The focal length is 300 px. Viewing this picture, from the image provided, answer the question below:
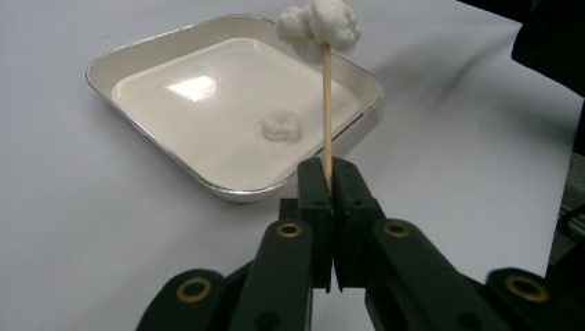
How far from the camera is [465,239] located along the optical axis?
15.9 centimetres

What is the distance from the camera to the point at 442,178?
0.19 meters

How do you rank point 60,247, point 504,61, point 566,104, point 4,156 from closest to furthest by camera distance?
point 60,247
point 4,156
point 566,104
point 504,61

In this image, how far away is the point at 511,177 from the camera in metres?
0.20

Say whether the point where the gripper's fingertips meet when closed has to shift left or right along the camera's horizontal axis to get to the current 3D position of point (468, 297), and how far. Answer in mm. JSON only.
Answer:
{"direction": "right", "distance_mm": 20}

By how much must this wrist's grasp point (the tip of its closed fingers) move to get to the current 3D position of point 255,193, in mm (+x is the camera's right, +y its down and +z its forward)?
(-27, 6, 25)

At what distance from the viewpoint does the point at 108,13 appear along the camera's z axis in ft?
0.86

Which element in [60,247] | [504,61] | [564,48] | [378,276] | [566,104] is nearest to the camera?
[378,276]

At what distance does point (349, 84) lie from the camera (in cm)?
23.0

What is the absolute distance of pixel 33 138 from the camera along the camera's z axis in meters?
0.16

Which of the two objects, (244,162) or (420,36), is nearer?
(244,162)

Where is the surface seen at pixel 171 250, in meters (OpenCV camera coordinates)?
(-0.054, 0.038, 0.133)

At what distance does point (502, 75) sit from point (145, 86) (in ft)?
1.05

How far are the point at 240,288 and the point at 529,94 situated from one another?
12.69 inches

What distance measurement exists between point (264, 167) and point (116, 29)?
190 mm

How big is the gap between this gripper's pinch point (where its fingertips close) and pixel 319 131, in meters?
0.09

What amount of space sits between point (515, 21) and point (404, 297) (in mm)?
497

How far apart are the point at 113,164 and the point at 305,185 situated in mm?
123

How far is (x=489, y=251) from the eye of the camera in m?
0.16

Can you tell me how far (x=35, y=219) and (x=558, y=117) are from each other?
36.6cm

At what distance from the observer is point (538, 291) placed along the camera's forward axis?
54 millimetres

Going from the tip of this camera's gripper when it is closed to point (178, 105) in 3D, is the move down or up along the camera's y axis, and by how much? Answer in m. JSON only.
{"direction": "up", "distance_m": 0.047}

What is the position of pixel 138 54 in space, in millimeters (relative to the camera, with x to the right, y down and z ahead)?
(-107, -77, 206)

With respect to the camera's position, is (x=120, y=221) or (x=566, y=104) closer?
(x=120, y=221)

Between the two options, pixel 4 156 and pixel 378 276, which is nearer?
pixel 378 276

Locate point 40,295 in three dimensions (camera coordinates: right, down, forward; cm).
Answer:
(-9.7, 5.0, 11.5)

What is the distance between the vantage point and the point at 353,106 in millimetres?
219
